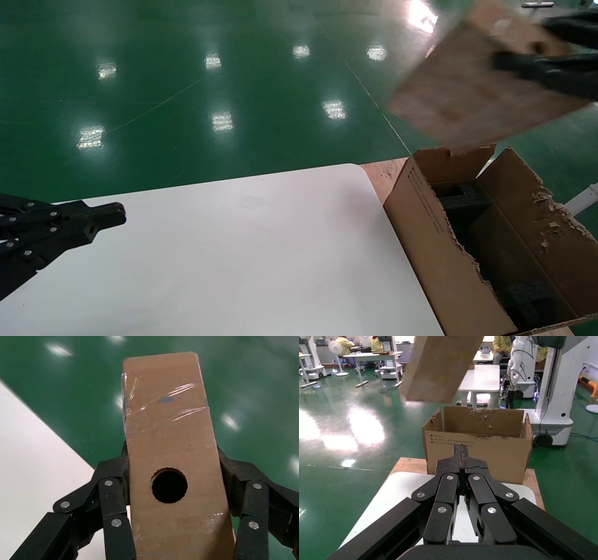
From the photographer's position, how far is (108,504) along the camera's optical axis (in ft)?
0.34

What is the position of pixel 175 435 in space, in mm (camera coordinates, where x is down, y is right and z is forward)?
(-7, 15, 143)

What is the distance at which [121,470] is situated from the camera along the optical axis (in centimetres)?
12.6

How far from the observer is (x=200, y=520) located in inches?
4.95

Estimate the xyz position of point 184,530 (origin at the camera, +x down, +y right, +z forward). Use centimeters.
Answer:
(4.0, 1.7, 12.4)

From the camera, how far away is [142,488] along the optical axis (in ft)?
0.43

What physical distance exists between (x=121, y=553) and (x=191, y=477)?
0.06 meters

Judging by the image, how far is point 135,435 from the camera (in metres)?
0.14

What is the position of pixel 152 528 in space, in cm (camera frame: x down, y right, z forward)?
(4.0, 0.2, 12.5)

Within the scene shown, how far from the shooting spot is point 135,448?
0.14 metres

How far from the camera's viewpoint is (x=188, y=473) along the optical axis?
0.443 ft

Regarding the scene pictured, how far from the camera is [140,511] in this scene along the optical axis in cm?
12.8

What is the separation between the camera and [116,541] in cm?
8.6
